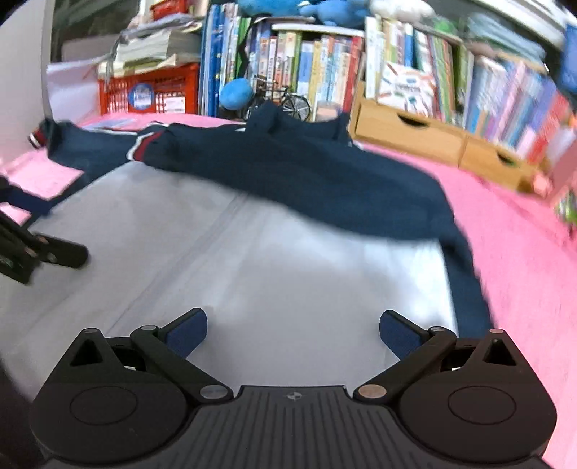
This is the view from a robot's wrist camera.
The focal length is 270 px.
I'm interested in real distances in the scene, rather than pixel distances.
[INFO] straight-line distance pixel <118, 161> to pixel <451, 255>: 0.41m
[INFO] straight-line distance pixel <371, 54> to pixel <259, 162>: 0.44m
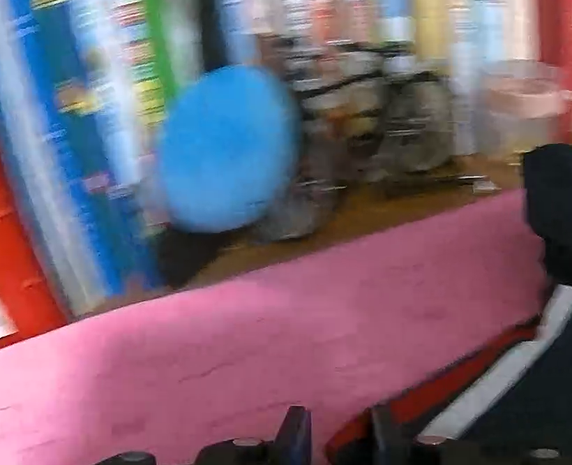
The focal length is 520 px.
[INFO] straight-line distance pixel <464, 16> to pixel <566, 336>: 0.24m
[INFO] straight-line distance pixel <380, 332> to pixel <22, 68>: 0.20m
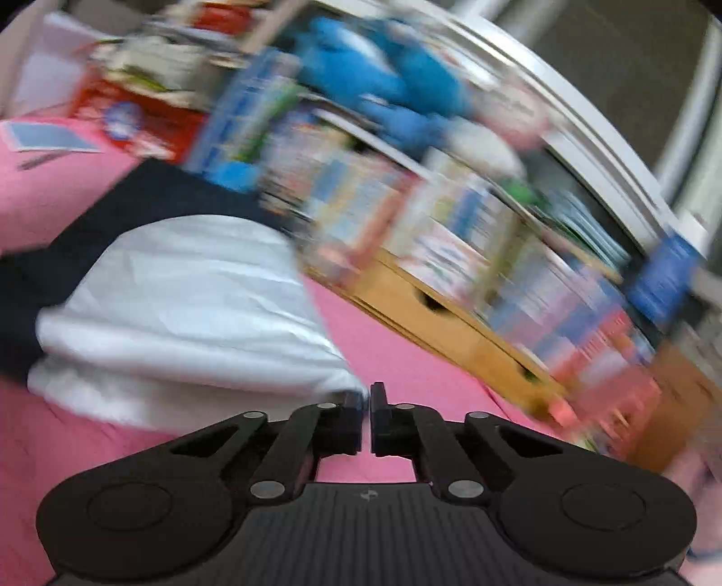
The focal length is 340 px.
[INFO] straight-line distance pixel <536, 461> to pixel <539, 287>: 0.56m
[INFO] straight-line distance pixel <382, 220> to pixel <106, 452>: 0.49m
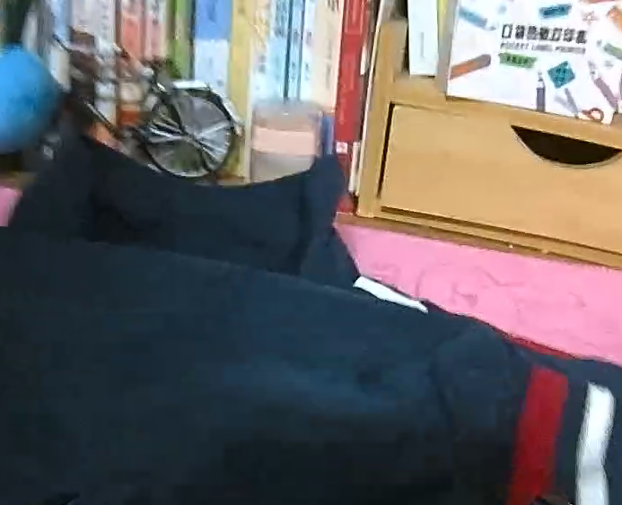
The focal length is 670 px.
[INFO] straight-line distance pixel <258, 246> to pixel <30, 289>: 0.12m
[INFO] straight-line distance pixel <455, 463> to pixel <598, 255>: 0.28m
